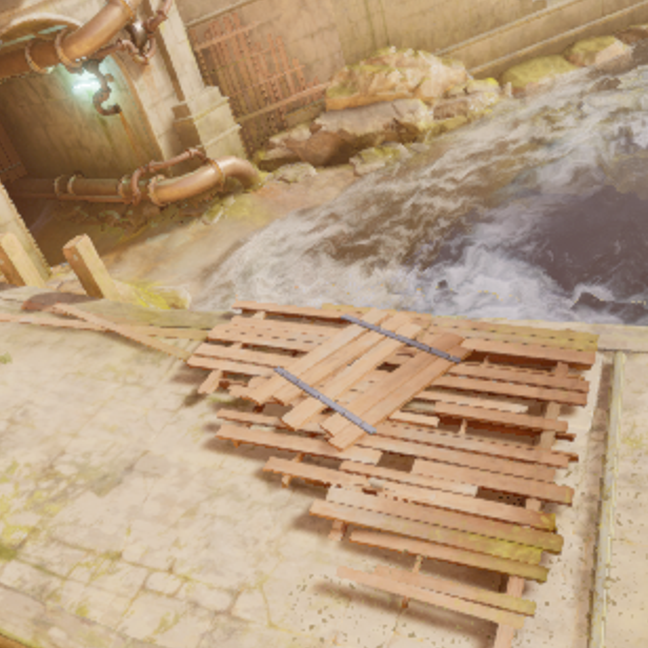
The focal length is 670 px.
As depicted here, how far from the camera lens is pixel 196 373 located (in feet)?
32.0

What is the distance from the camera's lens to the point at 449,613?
609 cm

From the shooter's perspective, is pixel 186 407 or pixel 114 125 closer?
pixel 186 407

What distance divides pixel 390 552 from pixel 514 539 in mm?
1233

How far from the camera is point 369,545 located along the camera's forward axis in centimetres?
675

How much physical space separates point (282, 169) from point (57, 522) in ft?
42.5

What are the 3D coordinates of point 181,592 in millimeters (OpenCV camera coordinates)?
(-1480, 2797, 6559)

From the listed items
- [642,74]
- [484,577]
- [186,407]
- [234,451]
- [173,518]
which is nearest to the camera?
[484,577]

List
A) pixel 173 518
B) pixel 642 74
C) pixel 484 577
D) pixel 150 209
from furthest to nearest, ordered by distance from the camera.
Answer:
pixel 642 74 > pixel 150 209 > pixel 173 518 > pixel 484 577

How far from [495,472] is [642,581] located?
179cm

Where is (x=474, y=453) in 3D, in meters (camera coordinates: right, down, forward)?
(1.69, 1.50, 7.63)

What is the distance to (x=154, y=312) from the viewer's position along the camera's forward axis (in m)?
11.3

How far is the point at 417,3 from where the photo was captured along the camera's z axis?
18830mm

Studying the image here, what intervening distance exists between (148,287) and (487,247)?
23.9 feet

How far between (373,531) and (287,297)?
25.7 ft

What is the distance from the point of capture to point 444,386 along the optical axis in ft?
28.2

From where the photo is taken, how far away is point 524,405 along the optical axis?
27.7 ft

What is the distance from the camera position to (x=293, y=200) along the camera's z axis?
17.5 metres

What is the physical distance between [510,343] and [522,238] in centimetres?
540

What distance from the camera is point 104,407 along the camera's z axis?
30.5ft

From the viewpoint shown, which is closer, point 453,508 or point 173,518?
point 453,508

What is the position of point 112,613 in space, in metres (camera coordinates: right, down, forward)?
(-2.19, 2.99, 6.42)
